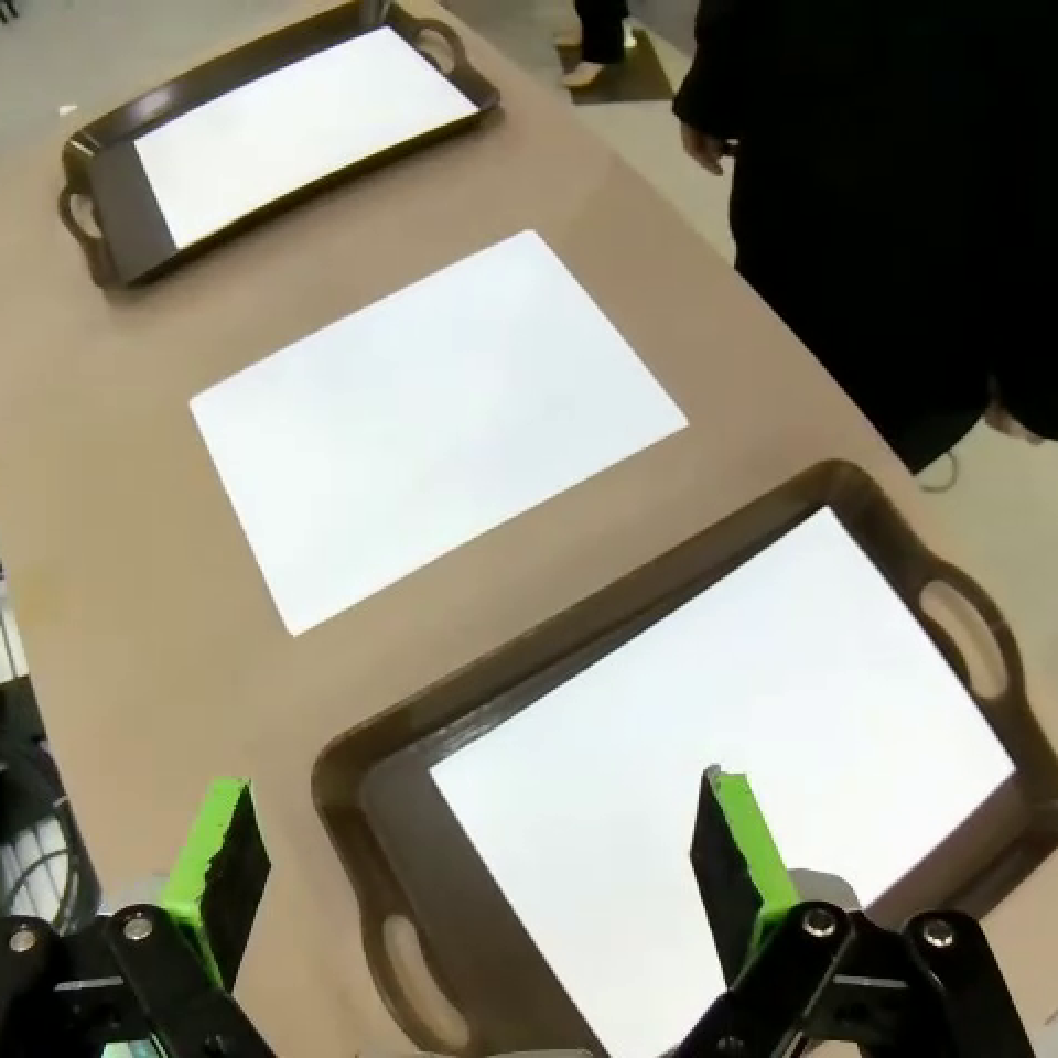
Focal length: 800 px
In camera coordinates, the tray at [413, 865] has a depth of 423 millimeters.
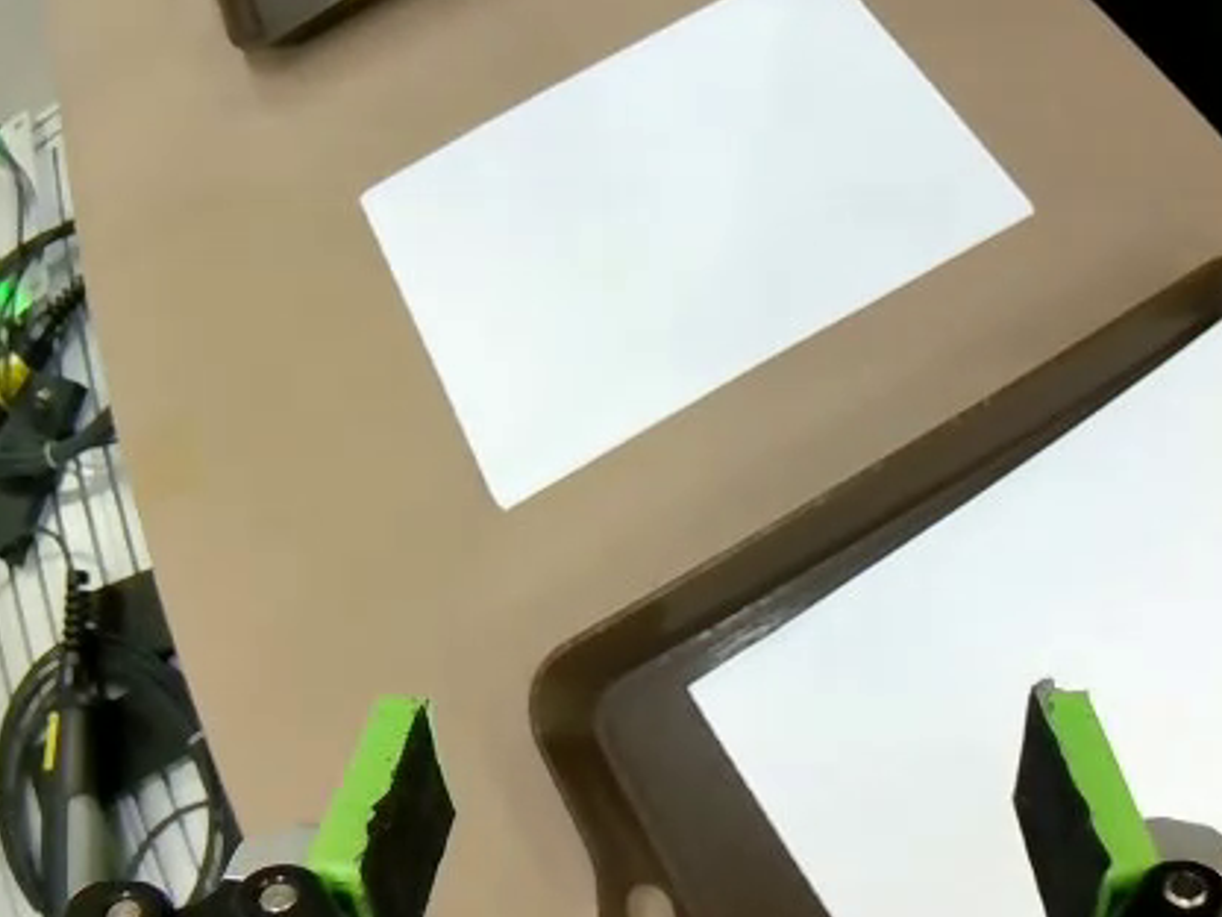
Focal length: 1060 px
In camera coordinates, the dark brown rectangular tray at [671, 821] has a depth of 414 millimeters.
